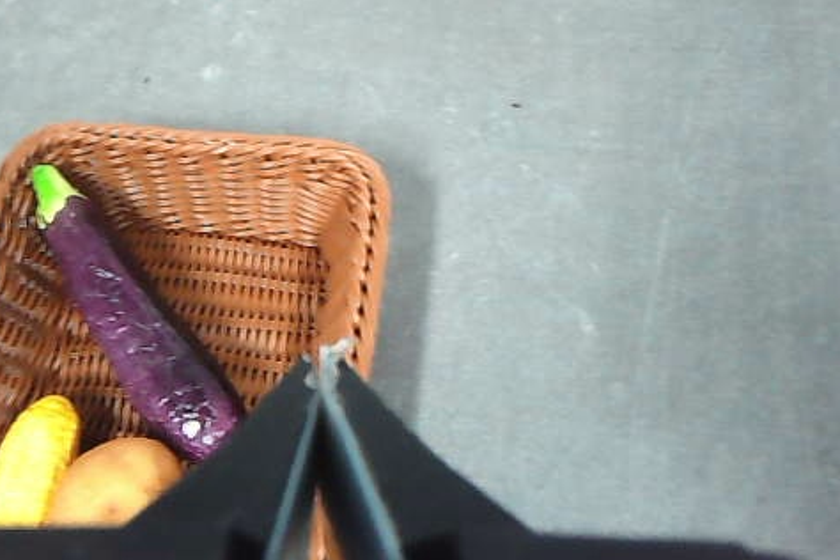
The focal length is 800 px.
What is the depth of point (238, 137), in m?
0.393
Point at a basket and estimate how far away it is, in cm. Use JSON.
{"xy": [335, 190], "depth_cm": 39.0}
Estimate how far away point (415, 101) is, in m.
0.470
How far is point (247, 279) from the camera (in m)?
0.415
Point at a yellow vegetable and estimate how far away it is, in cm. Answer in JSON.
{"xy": [25, 463], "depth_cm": 33.9}
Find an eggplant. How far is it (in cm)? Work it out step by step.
Position in the image: (132, 332)
Endpoints: (91, 334), (148, 289)
Size in pixels = sqrt((148 - 91)**2 + (334 - 289)**2) = 73 px
Physical size ~ 3.3 cm
Depth = focal length * physical size / size in pixels = 800 * 3.3 / 73 = 36.2 cm
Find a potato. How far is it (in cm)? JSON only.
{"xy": [114, 479], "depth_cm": 31.7}
